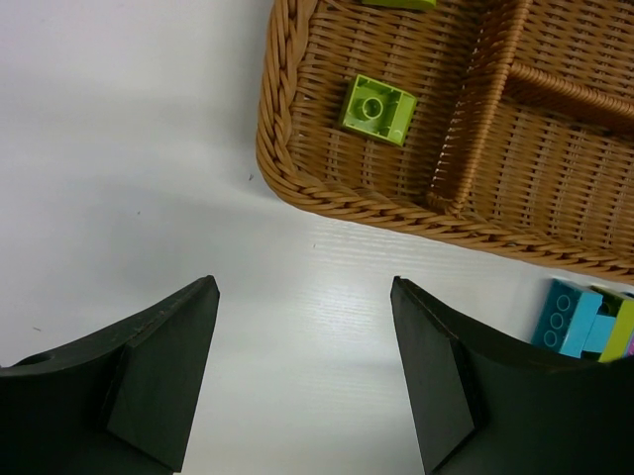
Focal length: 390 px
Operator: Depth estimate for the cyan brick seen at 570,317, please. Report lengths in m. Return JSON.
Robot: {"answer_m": 0.301}
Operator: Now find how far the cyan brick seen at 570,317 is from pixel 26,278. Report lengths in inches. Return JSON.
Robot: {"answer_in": 15.9}
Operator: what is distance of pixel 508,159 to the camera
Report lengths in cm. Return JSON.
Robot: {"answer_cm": 28.6}
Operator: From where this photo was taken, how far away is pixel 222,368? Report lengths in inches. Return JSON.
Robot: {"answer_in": 11.9}
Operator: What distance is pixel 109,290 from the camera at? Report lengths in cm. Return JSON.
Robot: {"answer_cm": 27.6}
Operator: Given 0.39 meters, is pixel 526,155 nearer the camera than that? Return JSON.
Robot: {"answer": true}
